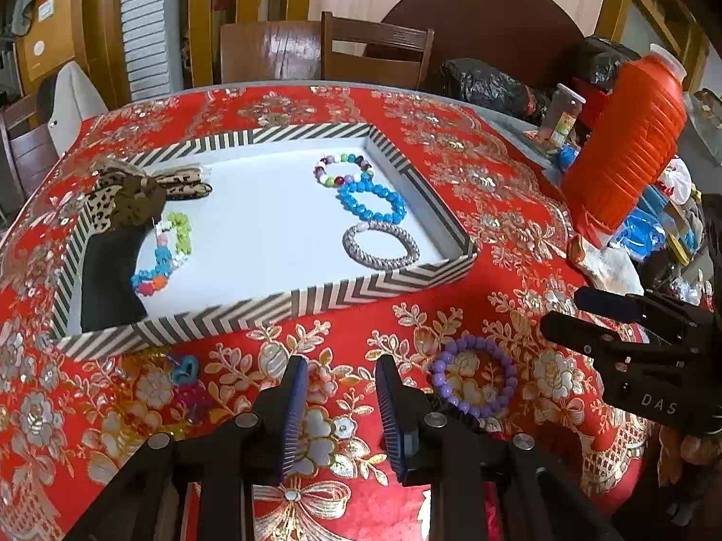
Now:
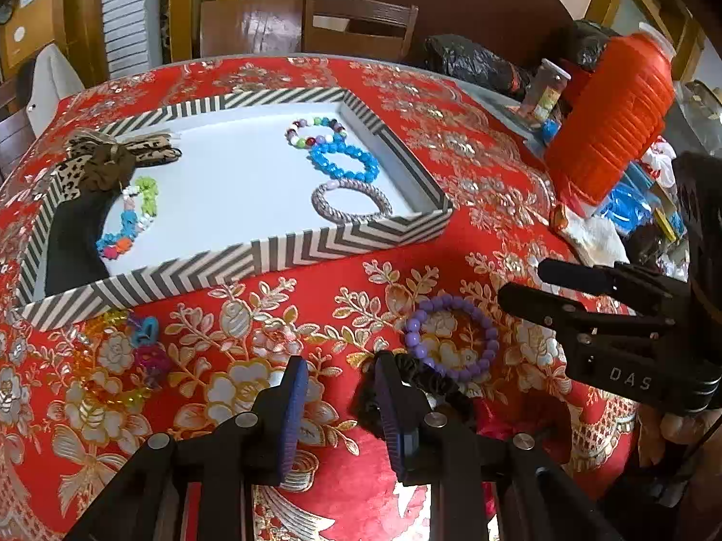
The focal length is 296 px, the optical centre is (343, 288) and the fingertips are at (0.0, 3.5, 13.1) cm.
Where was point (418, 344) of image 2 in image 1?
[444, 384]
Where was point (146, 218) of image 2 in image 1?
[180, 256]
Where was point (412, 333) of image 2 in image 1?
[439, 374]
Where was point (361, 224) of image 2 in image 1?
[393, 272]
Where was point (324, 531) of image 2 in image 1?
out of view
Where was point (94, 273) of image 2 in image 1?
[132, 312]
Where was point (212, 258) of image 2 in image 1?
[253, 305]
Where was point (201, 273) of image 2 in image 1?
[242, 317]
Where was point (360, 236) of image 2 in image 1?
[391, 283]
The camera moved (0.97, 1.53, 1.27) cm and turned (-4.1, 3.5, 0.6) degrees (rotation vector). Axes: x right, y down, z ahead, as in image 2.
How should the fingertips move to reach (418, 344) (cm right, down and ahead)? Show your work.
Match in image 1: (444, 384)
Lens distortion: too large to triangulate
Depth by eye ≈ 17.5 cm
Right of the camera ≈ 4.6 cm
Down from the camera ≈ 3.4 cm
From the fingertips = (right, down, depth) − fingertips = (4.6, 3.4, 17.5) − (0.0, 3.5, 13.1) = (4.6, -0.1, 4.4) cm
Is that point where the fingertips would close? no
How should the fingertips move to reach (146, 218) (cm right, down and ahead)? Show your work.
Match in image 1: (180, 256)
Lens distortion: too large to triangulate
Depth by eye ≈ 18.8 cm
Right of the camera ≈ -15.3 cm
Down from the camera ≈ -5.4 cm
From the fingertips = (right, down, depth) − fingertips = (-15.3, -5.4, 18.8) − (0.0, 3.5, 13.1) = (-15.3, -8.9, 5.7) cm
Is that point where the fingertips would close? no
